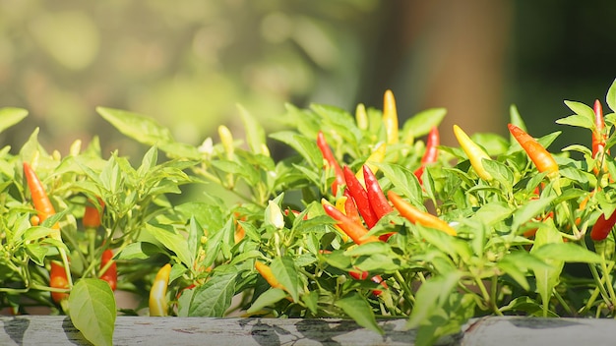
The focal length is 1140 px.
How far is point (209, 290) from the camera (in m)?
0.717
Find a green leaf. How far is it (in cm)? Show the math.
Pixel: (555, 264)
Edge pixels: (546, 316), (547, 220)
Apparent size = √((547 - 546)² + (316 - 220)²) = 96 px
Real size ≈ 5.7 cm
Distance = focal length · real size / apparent size = 1140 · 5.7 / 96 = 67.7 cm
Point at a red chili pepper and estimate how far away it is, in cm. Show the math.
Pixel: (598, 136)
Edge pixels: (597, 99), (598, 173)
Apparent size = √((598 - 597)² + (173 - 99)²) = 74 px
Real size ≈ 4.8 cm
Distance = focal length · real size / apparent size = 1140 · 4.8 / 74 = 73.9 cm
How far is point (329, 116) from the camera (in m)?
0.924
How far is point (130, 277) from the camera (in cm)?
87.2
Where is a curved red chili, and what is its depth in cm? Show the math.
Pixel: (360, 198)
Edge pixels: (344, 166), (373, 225)
Apparent size = √((373 - 344)² + (225 - 166)²) = 66 px
Real size ≈ 4.2 cm
Distance = focal length · real size / apparent size = 1140 · 4.2 / 66 = 72.5 cm
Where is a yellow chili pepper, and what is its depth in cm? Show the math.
Pixel: (390, 117)
Edge pixels: (388, 89), (392, 144)
Apparent size = √((392 - 388)² + (144 - 89)²) = 55 px
Real size ≈ 4.5 cm
Distance = focal length · real size / apparent size = 1140 · 4.5 / 55 = 93.3 cm
